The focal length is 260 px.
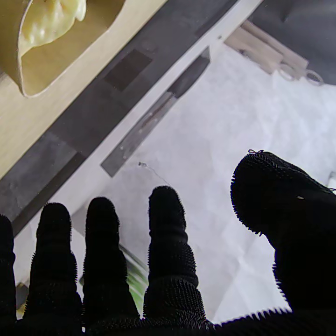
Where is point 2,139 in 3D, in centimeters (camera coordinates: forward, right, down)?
(31.1, -22.3, -3.9)

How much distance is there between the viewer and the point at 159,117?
0.54 metres

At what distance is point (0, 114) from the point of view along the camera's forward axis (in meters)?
0.27

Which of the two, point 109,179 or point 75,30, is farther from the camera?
point 109,179

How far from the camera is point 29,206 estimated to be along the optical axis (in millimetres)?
400

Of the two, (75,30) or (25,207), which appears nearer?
(75,30)

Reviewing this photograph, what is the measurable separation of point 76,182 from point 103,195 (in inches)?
2.07

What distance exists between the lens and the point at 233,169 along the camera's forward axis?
0.57 m

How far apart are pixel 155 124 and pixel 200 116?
4.31 inches

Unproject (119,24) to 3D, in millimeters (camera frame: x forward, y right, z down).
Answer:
(434, -85, -250)

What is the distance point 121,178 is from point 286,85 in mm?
500

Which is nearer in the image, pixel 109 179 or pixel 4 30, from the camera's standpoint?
pixel 4 30

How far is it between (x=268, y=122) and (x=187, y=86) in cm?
20.7

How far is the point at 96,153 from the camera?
468 mm

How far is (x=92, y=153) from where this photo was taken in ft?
1.53

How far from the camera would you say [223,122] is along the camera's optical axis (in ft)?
1.96

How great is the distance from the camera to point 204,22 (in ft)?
2.23
